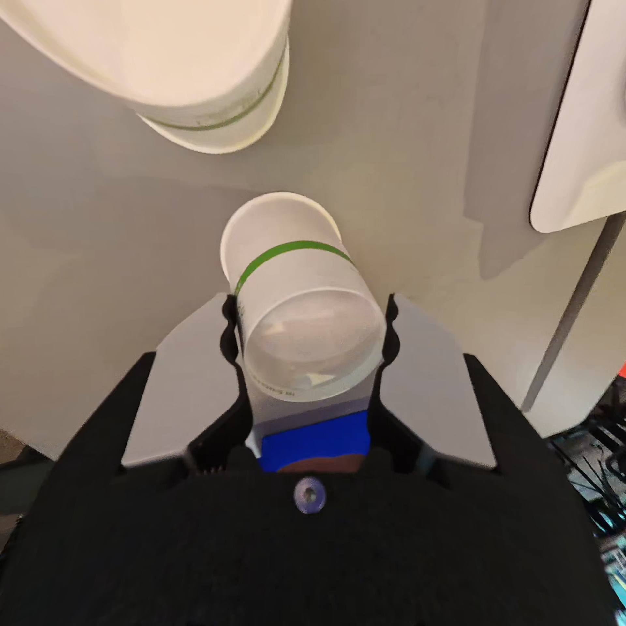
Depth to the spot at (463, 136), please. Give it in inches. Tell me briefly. It's roughly 7.1 inches from the lens.
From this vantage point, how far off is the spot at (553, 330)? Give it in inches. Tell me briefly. Approximately 13.0 inches.
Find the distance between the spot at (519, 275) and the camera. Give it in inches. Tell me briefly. 10.4 inches from the camera.
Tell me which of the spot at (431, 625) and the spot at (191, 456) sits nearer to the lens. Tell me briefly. The spot at (431, 625), it seems.
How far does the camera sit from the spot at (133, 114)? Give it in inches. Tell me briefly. 5.4 inches from the camera.
